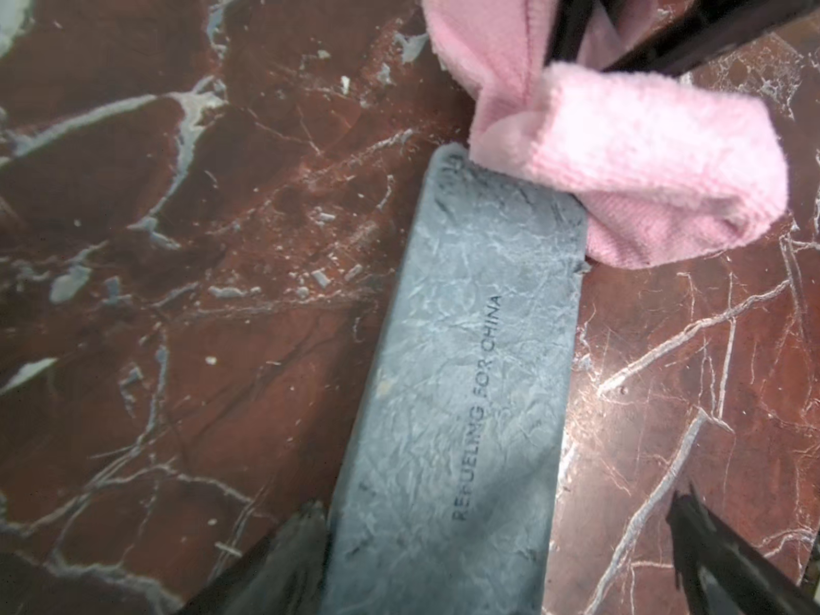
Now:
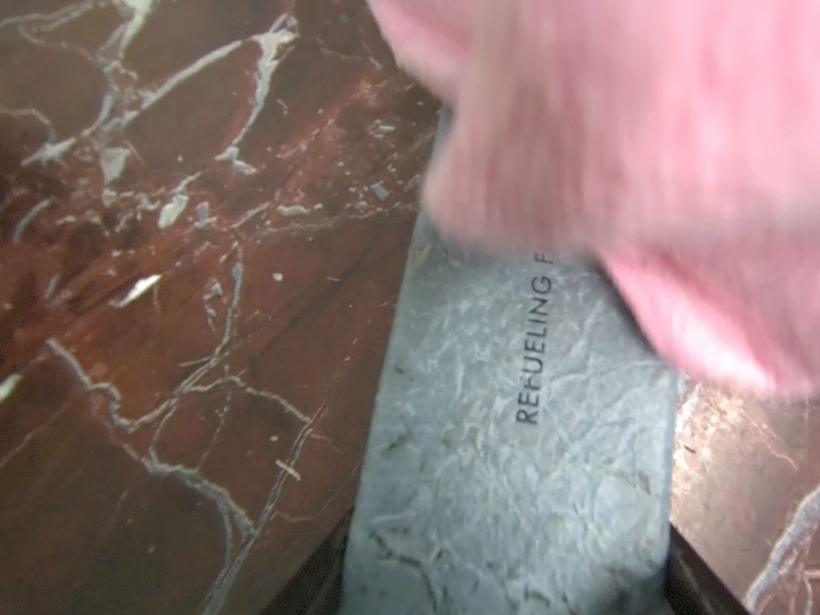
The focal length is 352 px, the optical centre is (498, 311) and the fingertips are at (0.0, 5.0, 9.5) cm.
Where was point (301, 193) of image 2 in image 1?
[235, 274]
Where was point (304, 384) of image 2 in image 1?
[245, 467]
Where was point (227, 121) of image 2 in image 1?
[141, 186]
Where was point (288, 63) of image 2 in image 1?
[216, 131]
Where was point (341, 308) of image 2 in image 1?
[282, 391]
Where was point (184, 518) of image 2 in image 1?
out of view
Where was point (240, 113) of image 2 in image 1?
[158, 179]
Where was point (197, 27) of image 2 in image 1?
[94, 68]
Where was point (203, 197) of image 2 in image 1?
[113, 270]
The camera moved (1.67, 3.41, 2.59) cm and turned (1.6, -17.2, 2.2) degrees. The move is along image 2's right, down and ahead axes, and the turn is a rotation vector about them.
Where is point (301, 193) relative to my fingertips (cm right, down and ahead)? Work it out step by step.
Match in image 1: (235, 274)
Lens distortion: small
Without the rotation = (235, 274) rotated by (-1.6, 17.2, -2.2) degrees = (372, 296)
Shift in y = 296 - 193 = 103 px
Pixels from centre = 296 - 311 = -15 px
Depth = (focal length × move down - pixels from centre × move ahead) / shift = (352 × 3.41 - (-15) × 2.59) / 103 = (1200.32 - (-38.85)) / 103 = 1239.17 / 103 = 12.0 cm
Right of the camera ≈ -6.8 cm
Down from the camera ≈ -3.8 cm
Offset = (right, down, depth) - fingertips = (-6.8, -3.8, 12.0) - (0.0, 5.0, 9.5) = (-6.8, -8.8, 2.5) cm
Between the fingers? no
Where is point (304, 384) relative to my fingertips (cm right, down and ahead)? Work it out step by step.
Match in image 1: (245, 467)
Lens distortion: small
Without the rotation = (245, 467) rotated by (-1.6, 17.2, -2.2) degrees = (383, 462)
Shift in x = 383 - 304 = 79 px
Pixels from centre = 383 - 498 = -115 px
Depth = (focal length × move right - pixels from centre × move ahead) / shift = (352 × 1.67 - (-115) × 2.59) / 79 = (587.84 - (-297.85)) / 79 = 885.69 / 79 = 11.2 cm
Right of the camera = (x - centre x) × depth / focal length = (304 - 498) × 11.2 / 352 = -6.2 cm
Down from the camera = (y - centre y) × depth / focal length = (384 - 311) × 11.2 / 352 = 2.3 cm
Offset = (right, down, depth) - fingertips = (-6.2, 2.3, 11.2) - (0.0, 5.0, 9.5) = (-6.2, -2.7, 1.7) cm
Between the fingers? no
